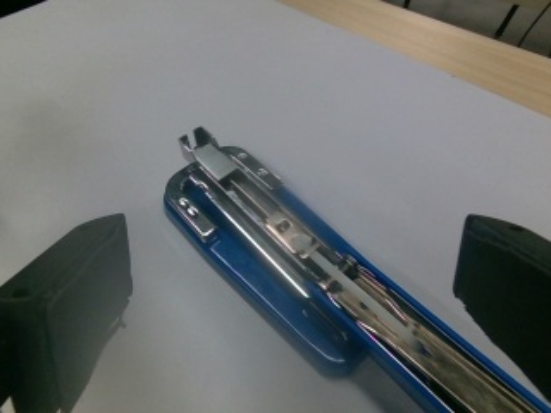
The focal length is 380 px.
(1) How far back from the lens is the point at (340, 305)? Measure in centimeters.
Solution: 14.1
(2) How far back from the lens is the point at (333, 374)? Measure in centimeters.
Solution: 15.5
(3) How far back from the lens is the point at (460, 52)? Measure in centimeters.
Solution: 32.7
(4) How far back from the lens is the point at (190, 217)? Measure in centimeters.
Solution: 18.9
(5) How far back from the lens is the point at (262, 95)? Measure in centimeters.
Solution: 27.1
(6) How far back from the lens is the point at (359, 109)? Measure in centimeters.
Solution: 25.5
